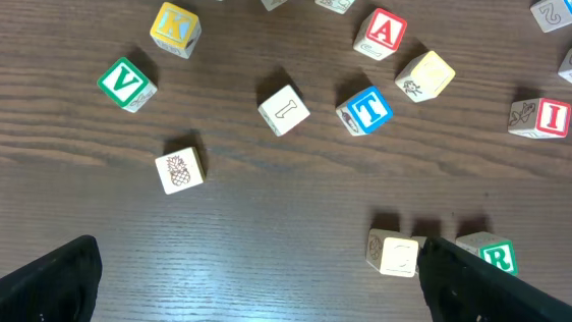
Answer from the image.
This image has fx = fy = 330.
Suppose the yellow-faced cube at pixel (424, 77) gets flicked horizontally so it leaves the picture as soon as possible. Does it go right or left? -> Right.
Would lifting the yellow-faced cube at pixel (424, 77) straight up in the picture leave it on the right side of the image? -> Yes.
If you average the pixel positions of the red-faced cube at pixel (382, 31) and the white picture cube at pixel (282, 109), is the result to the right or left of the red-faced cube at pixel (382, 31)? -> Left.
In a coordinate system for this image where y increases upward, would the red-faced cube at pixel (382, 31) get a higher y value than the white picture cube at pixel (282, 109)? -> Yes.
